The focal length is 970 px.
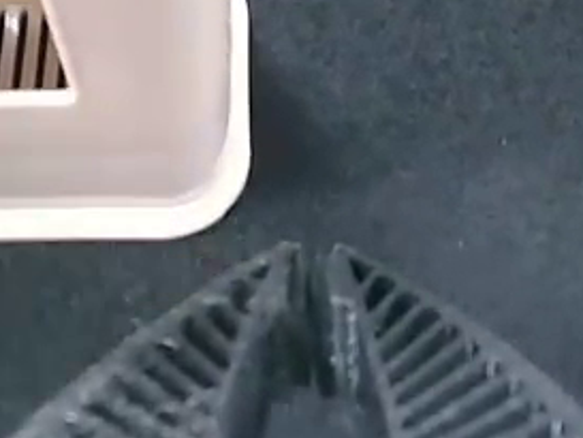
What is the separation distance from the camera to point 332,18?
21.1 cm

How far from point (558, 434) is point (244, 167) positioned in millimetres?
111

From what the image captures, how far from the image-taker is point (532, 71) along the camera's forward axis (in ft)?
0.69

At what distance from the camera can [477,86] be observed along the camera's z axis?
0.21 meters

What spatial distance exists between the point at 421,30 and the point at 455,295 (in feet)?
0.20

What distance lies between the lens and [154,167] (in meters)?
0.17

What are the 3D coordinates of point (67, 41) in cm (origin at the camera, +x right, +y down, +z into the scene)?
(-3.1, -2.4, 13.4)

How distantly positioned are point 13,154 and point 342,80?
0.07 m

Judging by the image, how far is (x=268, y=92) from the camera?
0.20 m

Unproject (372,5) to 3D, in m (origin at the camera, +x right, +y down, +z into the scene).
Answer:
(0.018, -0.048, 0.212)

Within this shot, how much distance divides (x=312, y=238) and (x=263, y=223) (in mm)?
10

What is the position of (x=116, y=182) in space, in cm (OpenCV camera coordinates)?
(-3.1, -0.7, 17.8)

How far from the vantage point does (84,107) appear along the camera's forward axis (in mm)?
151

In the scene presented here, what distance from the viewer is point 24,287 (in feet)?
0.61

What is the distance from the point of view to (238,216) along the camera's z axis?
0.19 m

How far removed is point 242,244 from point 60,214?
0.03 m

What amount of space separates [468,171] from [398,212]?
0.02 m

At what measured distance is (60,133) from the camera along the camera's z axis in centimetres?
15.9
